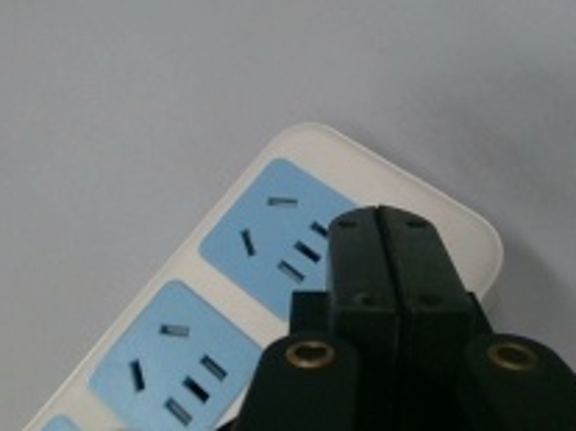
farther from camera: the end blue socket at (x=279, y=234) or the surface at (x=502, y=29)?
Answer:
The surface at (x=502, y=29)
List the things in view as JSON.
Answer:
["power strip", "black gripper", "plain grey surface"]
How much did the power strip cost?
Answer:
Can't tell from the photo.
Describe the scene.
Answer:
A white power strip with blue socket panels lies diagonally on a plain grey surface. A black gripper with its jaws together reaches in from the bottom right, covering part of the strip.
